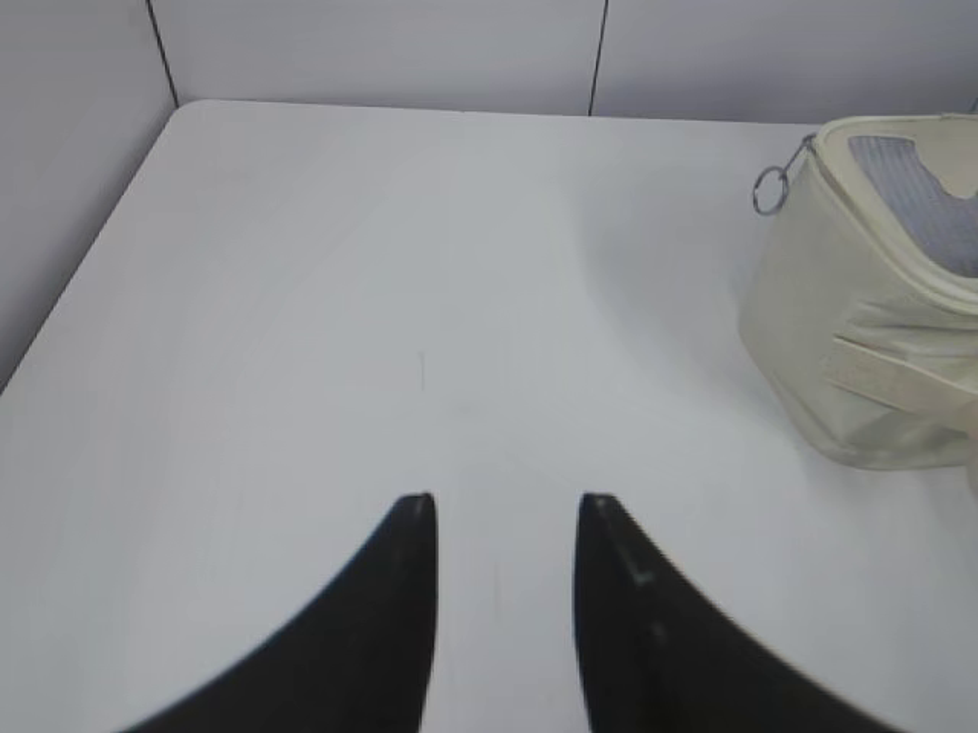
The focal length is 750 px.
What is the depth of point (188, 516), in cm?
39.0
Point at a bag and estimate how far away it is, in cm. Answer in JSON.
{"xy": [871, 321], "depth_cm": 36.4}
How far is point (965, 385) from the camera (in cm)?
37.3
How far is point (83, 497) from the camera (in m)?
0.396
